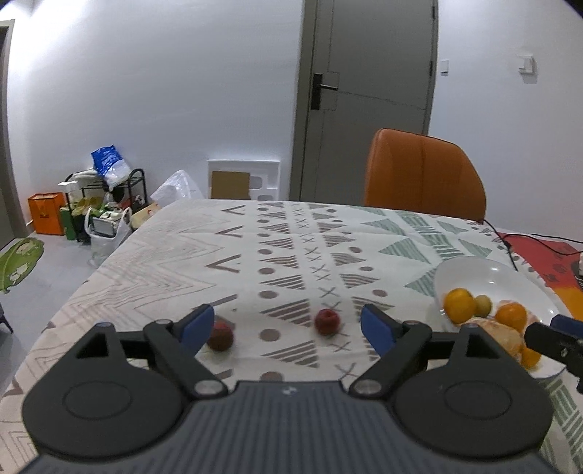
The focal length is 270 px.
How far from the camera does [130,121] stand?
1.483 metres

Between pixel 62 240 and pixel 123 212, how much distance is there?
94.5cm

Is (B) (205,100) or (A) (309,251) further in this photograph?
(B) (205,100)

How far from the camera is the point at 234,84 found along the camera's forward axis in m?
1.432

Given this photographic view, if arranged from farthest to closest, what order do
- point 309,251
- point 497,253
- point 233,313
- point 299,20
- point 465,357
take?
point 299,20, point 497,253, point 309,251, point 233,313, point 465,357

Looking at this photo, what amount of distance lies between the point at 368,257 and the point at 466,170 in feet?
2.251

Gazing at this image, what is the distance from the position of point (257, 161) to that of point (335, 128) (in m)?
0.536

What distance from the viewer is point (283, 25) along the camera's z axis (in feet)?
4.106

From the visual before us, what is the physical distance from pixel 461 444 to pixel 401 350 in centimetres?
4.3

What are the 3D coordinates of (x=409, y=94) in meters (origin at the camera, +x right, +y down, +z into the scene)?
(0.795, -0.984, 1.469)

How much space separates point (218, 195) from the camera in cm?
170.0

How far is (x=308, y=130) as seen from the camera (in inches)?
62.78

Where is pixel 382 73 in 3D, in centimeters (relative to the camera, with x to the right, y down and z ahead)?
(59.3, -108.4, 140.8)

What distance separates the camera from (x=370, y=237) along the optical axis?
420 mm

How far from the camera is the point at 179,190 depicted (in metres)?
1.521

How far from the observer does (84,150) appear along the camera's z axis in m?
1.533

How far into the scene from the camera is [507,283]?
0.284 meters

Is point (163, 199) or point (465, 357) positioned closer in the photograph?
point (465, 357)

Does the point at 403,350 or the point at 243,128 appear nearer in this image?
the point at 403,350

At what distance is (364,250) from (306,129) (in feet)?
4.618

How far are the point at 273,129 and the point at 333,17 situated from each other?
863 mm

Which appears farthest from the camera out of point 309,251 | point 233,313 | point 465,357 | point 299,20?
point 299,20

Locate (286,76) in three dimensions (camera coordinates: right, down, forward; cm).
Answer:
(-1.3, -101.7, 142.3)
